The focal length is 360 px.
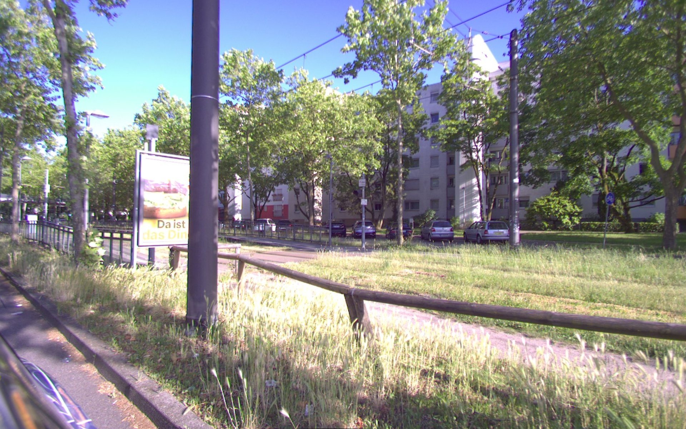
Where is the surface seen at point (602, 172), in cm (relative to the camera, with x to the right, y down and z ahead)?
(2094, -317, 2820)

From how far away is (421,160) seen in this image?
1866 inches

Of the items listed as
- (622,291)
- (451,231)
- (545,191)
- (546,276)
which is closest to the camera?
(622,291)

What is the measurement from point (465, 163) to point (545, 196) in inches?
361

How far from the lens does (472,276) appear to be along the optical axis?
7.91 m

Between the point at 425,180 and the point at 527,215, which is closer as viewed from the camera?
the point at 527,215

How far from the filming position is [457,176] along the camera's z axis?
40.5m

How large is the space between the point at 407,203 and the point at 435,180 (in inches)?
193

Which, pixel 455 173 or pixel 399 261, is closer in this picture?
pixel 399 261

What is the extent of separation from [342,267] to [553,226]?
31.6 metres

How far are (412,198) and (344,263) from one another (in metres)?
39.0

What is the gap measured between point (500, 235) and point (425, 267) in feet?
41.8

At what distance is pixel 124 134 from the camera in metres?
41.5

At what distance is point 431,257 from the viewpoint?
1231 centimetres

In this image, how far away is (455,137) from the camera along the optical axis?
33987 mm

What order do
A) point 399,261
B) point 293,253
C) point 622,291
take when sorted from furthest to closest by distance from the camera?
point 293,253 > point 399,261 > point 622,291

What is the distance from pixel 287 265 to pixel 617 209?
2836 centimetres

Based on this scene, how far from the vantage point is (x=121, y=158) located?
140 ft

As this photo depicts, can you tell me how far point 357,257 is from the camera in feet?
42.9

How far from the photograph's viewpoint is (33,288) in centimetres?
677

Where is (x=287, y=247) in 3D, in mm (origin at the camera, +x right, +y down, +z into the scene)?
(-2480, 1650, 17564)

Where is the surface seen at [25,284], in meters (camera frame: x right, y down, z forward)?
(-6.32, 1.39, 7.21)

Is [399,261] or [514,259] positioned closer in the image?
[514,259]
